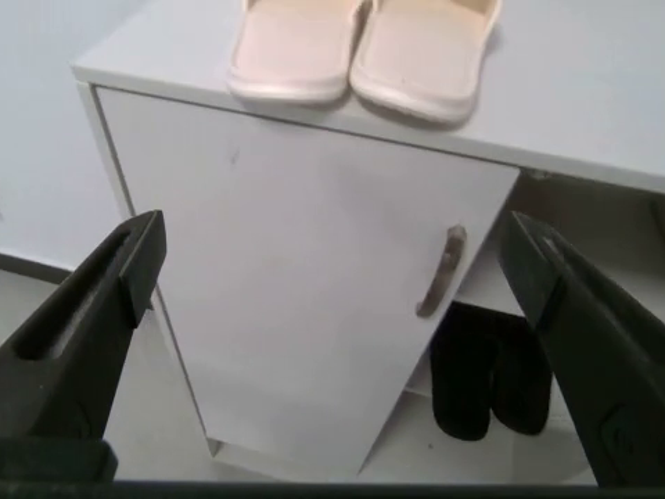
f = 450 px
Determine the distance from the metal handle at (445, 270) to the point at (32, 333).
=> About 308 millimetres
What's the depth of the point at (198, 46) in this frame?
=> About 315 millimetres
The metal handle at (445, 270) — depth?
=> About 351 millimetres
How far into the scene is the point at (175, 329), counting from the camera?
=> About 519 millimetres
